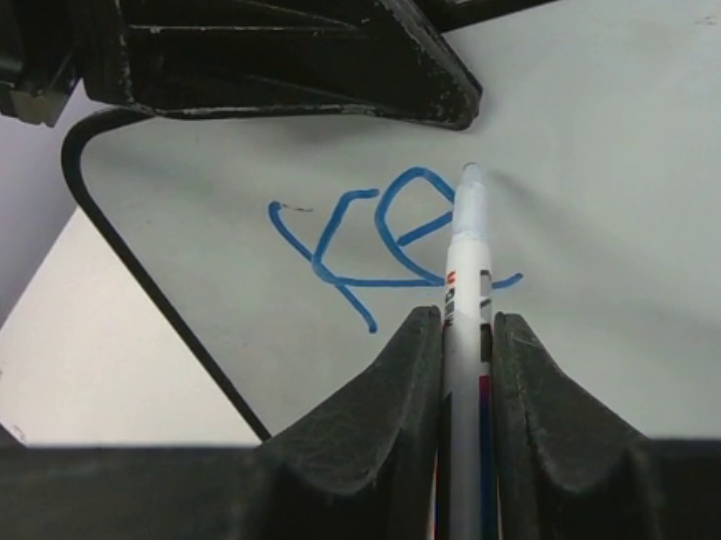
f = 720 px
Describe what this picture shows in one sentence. A dark gripper holds a white marker over a pale board with a black edge, where blue lines have been drawn.
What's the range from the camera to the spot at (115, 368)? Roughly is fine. 60 centimetres.
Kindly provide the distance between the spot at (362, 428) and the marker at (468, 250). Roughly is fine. 8 centimetres.
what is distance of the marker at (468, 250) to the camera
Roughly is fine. 16 centimetres.
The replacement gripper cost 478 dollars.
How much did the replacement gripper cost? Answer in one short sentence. The replacement gripper cost 478 dollars.
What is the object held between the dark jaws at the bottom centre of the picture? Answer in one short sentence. It is a white marker.
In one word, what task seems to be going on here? Writing
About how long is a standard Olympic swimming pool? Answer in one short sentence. An Olympic swimming pool is 50 metres long.
